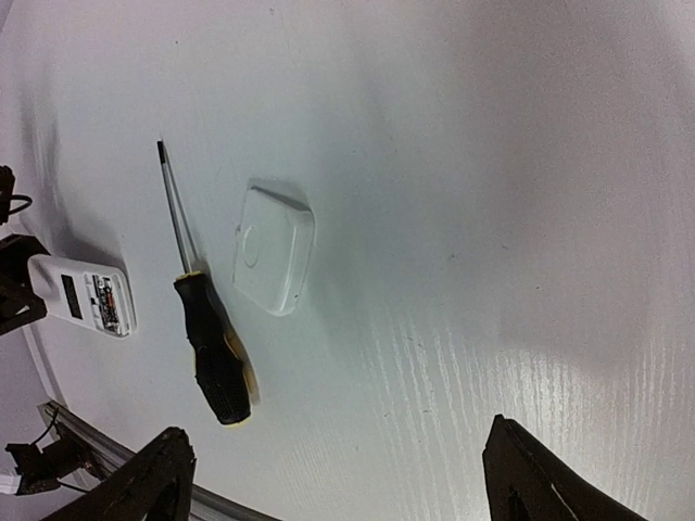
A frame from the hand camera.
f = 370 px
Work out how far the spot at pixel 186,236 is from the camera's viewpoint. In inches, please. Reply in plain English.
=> Approximately 7.5 in.
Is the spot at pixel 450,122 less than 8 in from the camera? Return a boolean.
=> true
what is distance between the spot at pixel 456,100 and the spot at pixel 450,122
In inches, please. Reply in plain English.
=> Around 0.3 in.
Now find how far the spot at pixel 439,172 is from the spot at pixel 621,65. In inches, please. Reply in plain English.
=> My estimate is 2.8 in.
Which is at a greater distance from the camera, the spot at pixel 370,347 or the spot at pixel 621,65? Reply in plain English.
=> The spot at pixel 370,347 is the farther one.
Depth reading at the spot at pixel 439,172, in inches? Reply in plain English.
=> The depth is 4.6 in.
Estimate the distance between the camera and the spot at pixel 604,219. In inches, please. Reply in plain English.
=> Looks like 3.7 in.
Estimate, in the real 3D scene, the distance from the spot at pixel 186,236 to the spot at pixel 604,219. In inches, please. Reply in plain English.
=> That's roughly 7.5 in.
